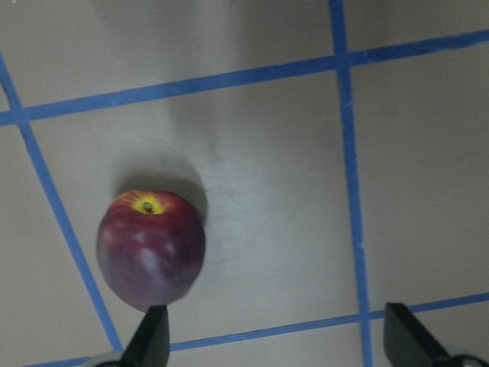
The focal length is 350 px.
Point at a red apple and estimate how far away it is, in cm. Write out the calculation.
Position in the image: (150, 240)
Endpoints: (96, 248), (203, 254)
Size in the image = √((203 - 96)² + (254 - 248)²) = 107 px
True size ≈ 7.3 cm
Depth = focal length · true size / size in the image = 350 · 7.3 / 107 = 23.9 cm
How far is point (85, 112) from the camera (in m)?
0.246
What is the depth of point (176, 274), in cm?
23.5
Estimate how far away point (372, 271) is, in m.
0.301
